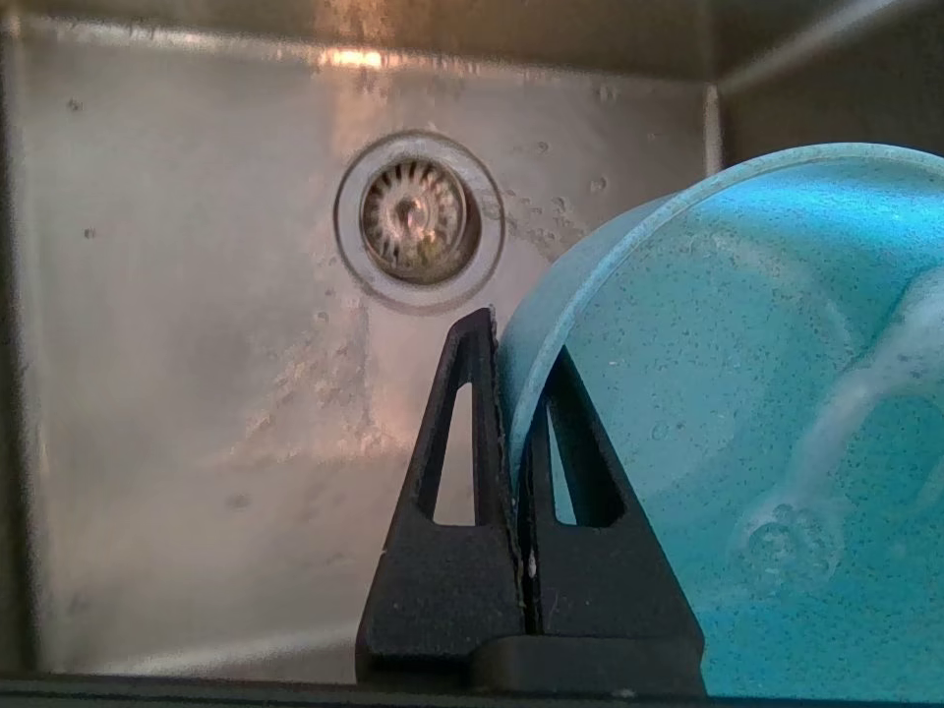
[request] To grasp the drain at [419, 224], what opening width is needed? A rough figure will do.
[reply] Approximately 11 centimetres.
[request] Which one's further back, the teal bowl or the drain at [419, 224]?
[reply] The drain.
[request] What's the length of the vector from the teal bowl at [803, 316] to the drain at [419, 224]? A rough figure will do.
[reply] Approximately 29 centimetres.
